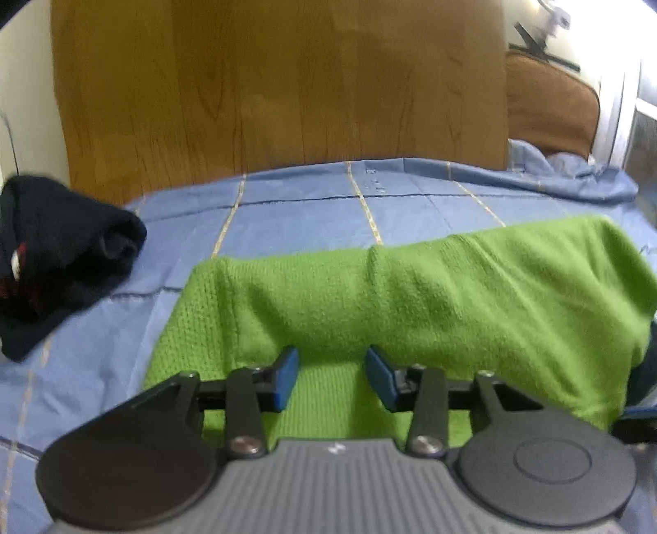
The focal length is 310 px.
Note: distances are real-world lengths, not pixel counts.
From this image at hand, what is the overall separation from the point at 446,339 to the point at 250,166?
394 millimetres

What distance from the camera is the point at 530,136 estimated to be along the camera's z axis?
45.1cm

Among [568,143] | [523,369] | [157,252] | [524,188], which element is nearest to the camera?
[523,369]

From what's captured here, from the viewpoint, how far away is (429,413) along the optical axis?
0.236ft

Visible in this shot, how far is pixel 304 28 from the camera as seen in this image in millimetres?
319

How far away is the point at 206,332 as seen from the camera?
158mm

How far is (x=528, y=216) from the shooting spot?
1.080 feet

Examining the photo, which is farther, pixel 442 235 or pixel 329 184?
pixel 329 184

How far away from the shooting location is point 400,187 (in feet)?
1.280

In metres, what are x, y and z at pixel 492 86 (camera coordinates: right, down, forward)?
(0.270, -0.338, 0.396)

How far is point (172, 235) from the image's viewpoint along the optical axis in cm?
30.5

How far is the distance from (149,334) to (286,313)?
119mm

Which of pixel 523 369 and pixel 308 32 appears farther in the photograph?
pixel 308 32

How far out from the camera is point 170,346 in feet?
0.467

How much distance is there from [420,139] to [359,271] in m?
0.373

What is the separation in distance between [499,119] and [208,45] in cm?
48.8

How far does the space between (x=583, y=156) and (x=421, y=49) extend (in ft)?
1.532

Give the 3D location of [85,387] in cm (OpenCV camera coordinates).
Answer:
(-17.7, 7.4, 15.2)

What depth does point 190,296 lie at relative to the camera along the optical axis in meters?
0.163

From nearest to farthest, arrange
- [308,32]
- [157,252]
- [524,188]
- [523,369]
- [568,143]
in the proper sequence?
[523,369]
[157,252]
[308,32]
[524,188]
[568,143]

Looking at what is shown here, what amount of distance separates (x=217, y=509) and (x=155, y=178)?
488 mm

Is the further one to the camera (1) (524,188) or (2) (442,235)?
(1) (524,188)

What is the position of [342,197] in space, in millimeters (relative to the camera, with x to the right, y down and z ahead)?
(9, -104, 366)
